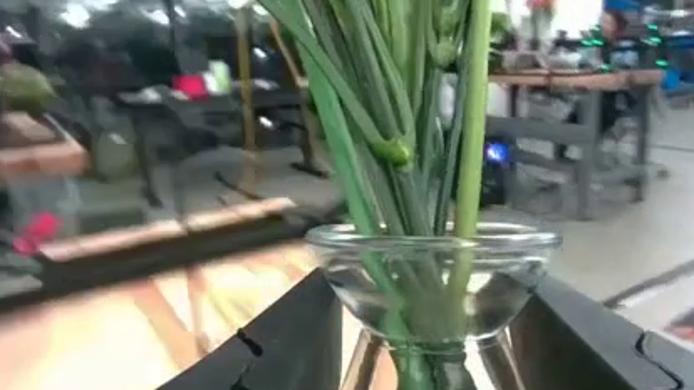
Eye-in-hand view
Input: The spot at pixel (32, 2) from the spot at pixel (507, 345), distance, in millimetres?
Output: Straight line: 4539 mm.
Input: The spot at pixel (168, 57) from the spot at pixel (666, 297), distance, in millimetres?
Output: Straight line: 3685 mm.
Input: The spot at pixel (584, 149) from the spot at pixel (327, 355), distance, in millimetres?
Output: Straight line: 3365 mm.
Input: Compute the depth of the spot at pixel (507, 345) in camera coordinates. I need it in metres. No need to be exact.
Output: It's roughly 0.09 m from the lens.
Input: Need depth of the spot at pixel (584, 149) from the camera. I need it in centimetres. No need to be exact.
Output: Maybe 312 cm.
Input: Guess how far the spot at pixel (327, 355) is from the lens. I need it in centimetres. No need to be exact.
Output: Estimated at 8 cm.
